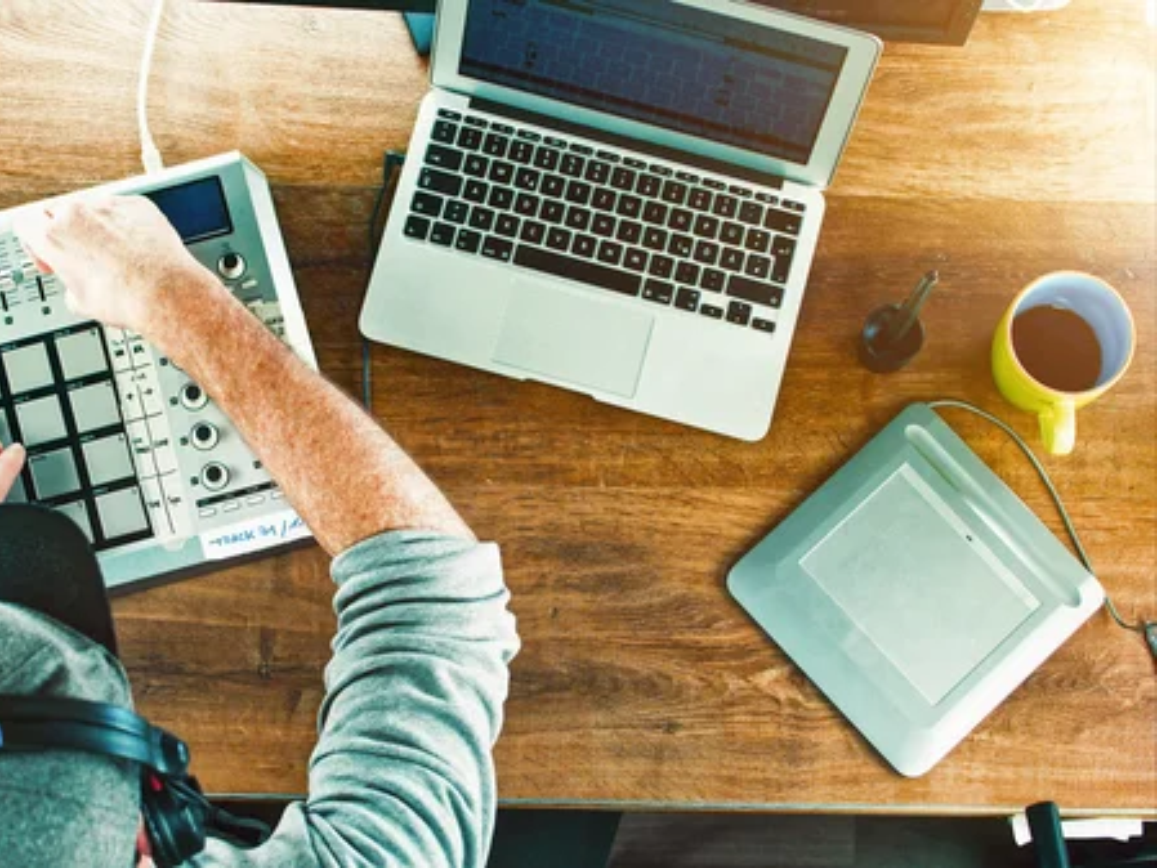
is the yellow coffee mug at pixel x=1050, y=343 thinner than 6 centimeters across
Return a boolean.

False

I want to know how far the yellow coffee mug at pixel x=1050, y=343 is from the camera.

Looks like 114.6 centimeters.

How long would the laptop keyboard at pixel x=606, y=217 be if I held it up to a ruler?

Looks like 26.4 centimeters.

